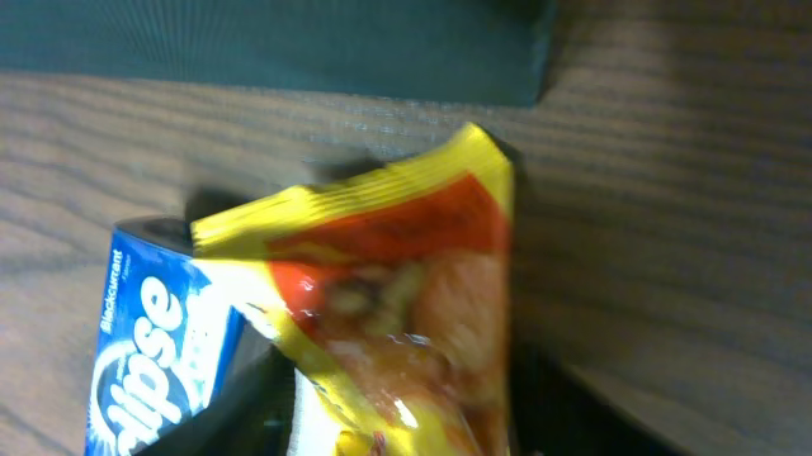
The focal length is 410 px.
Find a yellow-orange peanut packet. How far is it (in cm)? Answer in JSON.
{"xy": [359, 261], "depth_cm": 7.6}
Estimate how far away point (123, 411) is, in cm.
10.1
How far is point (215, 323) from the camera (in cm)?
9.2
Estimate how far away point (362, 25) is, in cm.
9.8
